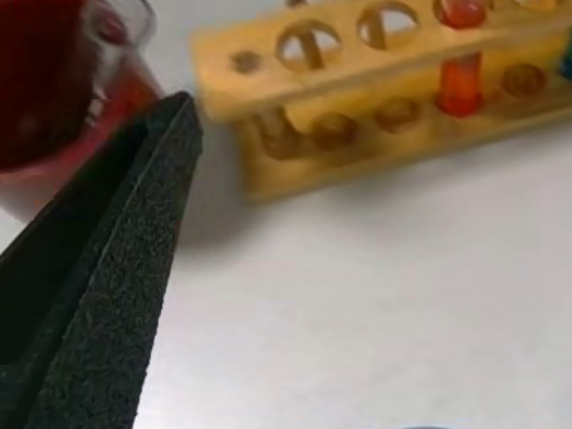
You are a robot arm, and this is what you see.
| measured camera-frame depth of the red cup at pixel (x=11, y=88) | 363 mm. |
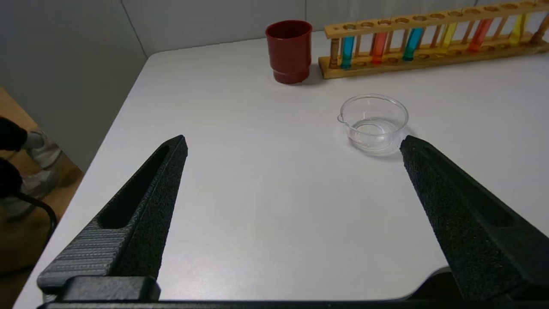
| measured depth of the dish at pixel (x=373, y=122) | 412 mm. |
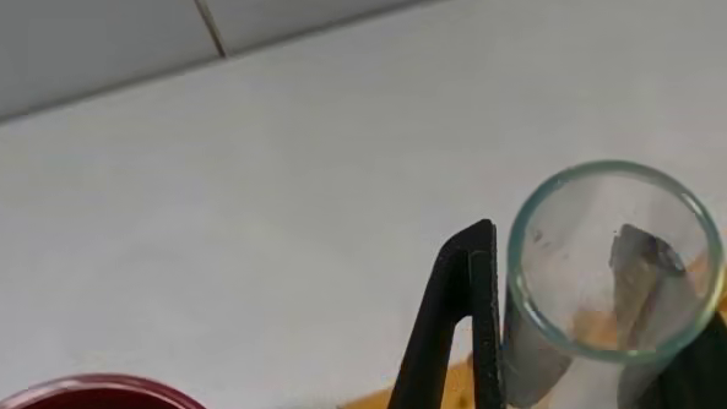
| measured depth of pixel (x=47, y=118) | 349 mm. |
